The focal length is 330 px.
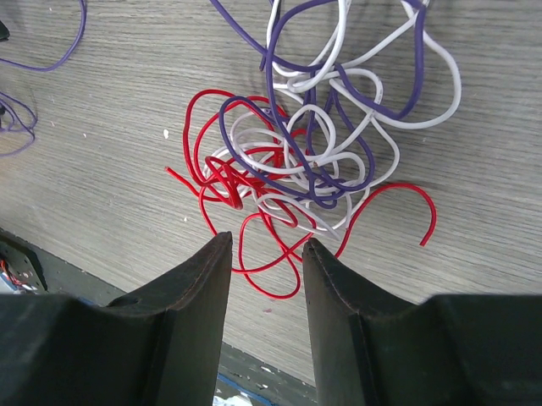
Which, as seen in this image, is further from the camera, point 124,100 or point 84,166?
point 84,166

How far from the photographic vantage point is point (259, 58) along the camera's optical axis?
0.482 ft

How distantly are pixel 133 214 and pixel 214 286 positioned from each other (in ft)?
0.579

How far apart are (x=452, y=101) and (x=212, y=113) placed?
0.111 m

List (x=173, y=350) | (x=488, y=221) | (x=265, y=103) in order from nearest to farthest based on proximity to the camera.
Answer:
1. (x=173, y=350)
2. (x=488, y=221)
3. (x=265, y=103)

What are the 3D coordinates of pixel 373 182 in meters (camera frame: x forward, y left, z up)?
(0.149, -0.045, 0.009)

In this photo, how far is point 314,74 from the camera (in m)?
0.128

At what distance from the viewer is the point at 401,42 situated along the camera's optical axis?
0.119 m

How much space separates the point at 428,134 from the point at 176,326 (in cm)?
11.6

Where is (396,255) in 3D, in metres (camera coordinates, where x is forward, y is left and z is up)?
(0.165, -0.062, -0.027)

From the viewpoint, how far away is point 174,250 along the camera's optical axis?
0.841ft

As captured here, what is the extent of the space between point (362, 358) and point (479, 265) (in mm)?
120

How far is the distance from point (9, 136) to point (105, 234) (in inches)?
4.63

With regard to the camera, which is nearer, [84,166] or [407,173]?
[407,173]

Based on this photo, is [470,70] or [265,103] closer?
[470,70]

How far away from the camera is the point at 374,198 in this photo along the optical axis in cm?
15.5

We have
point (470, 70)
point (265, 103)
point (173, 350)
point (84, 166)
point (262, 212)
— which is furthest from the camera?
point (84, 166)

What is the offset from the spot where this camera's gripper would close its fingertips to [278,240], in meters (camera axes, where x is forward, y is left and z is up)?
(0.045, -0.006, -0.004)

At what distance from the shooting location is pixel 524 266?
139 mm

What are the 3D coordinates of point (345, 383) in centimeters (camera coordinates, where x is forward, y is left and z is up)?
(7.0, -1.6, -3.9)

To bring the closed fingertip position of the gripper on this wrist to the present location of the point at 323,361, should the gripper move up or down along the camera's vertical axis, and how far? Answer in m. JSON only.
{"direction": "down", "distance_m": 0.024}

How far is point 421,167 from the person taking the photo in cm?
13.8

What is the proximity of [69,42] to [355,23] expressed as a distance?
171mm

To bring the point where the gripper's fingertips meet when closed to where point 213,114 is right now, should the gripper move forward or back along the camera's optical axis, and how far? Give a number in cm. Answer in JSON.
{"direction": "forward", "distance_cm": 2.5}

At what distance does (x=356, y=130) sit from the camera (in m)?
0.126

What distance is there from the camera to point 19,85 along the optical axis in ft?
0.791

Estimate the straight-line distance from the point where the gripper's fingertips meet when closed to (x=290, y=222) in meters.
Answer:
0.032
